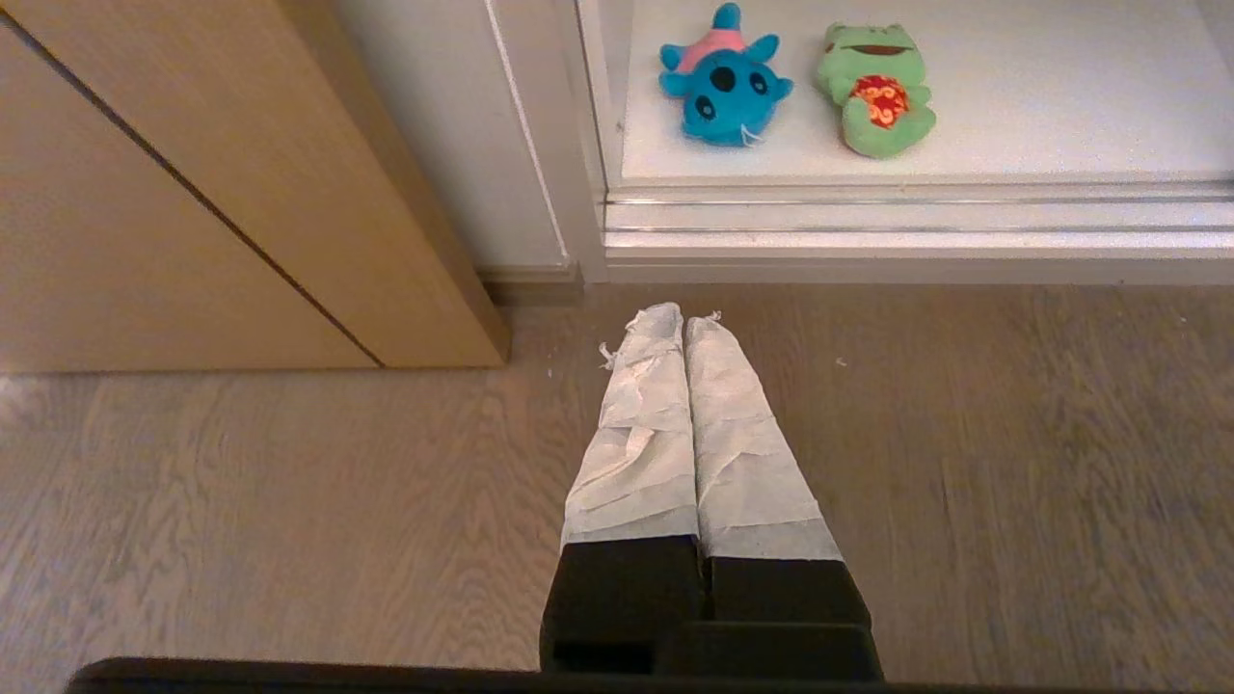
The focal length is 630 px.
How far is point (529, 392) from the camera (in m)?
0.81
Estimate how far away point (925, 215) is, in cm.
78.3
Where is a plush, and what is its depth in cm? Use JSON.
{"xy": [871, 68], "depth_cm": 77.4}
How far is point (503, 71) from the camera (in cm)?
52.9
